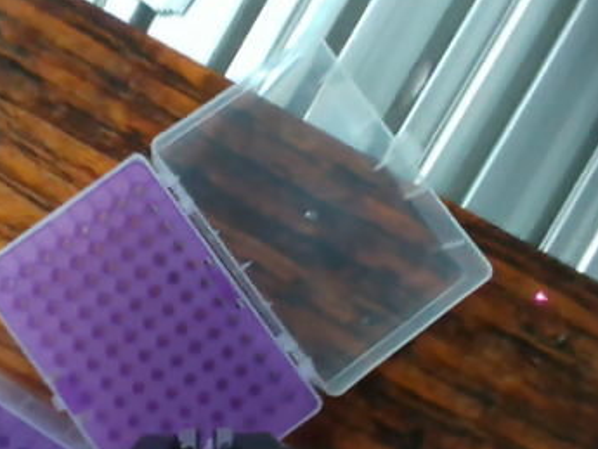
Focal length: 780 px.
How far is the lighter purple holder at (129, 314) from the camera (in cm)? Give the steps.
Real size: about 8.1 cm
Edge pixels: (59, 402), (231, 279)
Size in pixels = sqrt((231 - 59)^2 + (402 - 279)^2) = 211 px
Depth = focal length * real size / size in pixels = 780 * 8.1 / 211 = 29.9 cm
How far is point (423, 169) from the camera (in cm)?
34.5
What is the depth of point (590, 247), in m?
0.34
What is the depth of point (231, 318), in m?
0.30
